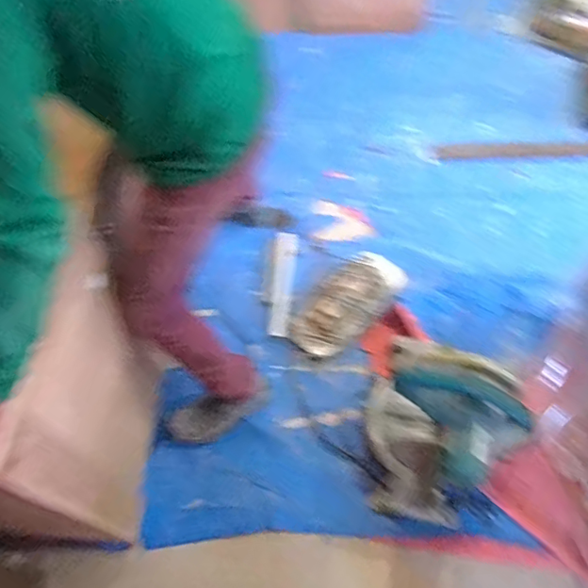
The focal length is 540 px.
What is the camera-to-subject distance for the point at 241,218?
73.79 inches

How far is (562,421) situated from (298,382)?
72.6 centimetres

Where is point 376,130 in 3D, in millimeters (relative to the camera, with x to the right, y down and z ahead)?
(334, -662, 2191)

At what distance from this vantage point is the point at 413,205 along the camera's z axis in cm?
193.7

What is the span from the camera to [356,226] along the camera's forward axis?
1894mm

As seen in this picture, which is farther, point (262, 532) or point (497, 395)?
point (262, 532)

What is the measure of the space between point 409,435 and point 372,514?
0.22 metres

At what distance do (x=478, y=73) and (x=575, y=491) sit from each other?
1865mm

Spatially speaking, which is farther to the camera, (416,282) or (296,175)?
(296,175)

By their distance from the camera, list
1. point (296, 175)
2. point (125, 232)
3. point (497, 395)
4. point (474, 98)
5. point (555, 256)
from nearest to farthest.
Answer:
point (125, 232), point (497, 395), point (555, 256), point (296, 175), point (474, 98)

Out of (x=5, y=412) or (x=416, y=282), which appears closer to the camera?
(x=5, y=412)

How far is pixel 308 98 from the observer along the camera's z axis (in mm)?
2211

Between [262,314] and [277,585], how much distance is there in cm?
83.5

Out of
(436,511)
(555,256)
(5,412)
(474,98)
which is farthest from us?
(474,98)

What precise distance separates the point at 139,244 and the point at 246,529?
2.626ft

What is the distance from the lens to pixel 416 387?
1.25m

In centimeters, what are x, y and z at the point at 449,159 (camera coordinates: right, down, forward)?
(59.1, -50.9, 205.2)

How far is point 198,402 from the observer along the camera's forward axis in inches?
58.13

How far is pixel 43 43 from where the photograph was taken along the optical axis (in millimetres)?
656

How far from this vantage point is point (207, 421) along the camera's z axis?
58.17 inches

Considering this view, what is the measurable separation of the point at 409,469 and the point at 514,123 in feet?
4.84

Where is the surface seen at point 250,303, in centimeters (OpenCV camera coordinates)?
(-15.1, 3.4, 186.2)

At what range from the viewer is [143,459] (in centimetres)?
136.3
